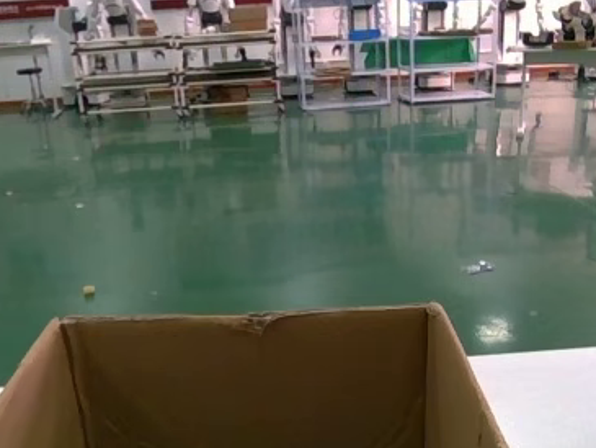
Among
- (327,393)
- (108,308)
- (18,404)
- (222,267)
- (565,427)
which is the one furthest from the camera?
(222,267)

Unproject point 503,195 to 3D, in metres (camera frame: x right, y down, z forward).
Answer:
(1.193, -0.165, 3.748)

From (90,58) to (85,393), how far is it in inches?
239.45

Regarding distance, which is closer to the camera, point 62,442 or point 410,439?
point 62,442

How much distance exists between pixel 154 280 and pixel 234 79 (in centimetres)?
360.8

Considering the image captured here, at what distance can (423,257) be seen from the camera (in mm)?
2976

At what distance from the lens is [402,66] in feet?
19.75

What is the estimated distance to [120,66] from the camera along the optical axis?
238.21 inches

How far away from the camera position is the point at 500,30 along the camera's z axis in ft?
19.98

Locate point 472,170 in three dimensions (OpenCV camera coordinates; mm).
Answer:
(1150, -349, 4256)

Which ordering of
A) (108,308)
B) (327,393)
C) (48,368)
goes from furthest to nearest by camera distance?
(108,308)
(327,393)
(48,368)

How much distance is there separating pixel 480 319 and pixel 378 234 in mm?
946

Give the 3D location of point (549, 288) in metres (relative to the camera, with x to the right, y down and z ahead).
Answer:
(1.024, 0.263, 2.627)

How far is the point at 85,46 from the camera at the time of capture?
562.9 cm

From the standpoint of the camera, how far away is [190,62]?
20.029 ft

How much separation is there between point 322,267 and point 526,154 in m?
2.35

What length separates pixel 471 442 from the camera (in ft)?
1.02

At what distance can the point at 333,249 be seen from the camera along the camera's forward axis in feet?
10.18

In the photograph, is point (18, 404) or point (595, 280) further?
point (595, 280)

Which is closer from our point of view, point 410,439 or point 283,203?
point 410,439

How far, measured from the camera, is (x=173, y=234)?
11.098ft

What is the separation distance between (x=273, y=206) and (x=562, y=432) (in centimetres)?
323.6

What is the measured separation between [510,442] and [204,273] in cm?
245.6
